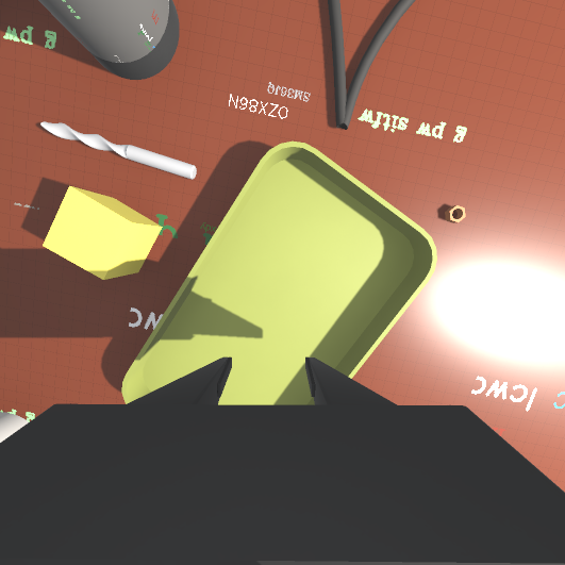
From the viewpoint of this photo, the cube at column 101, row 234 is 13 cm away.
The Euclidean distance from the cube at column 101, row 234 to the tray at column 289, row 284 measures 11 cm.
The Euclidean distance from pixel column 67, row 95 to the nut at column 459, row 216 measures 26 cm.
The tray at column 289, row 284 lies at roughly 17 cm from the camera.
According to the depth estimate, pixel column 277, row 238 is 17 cm from the camera.
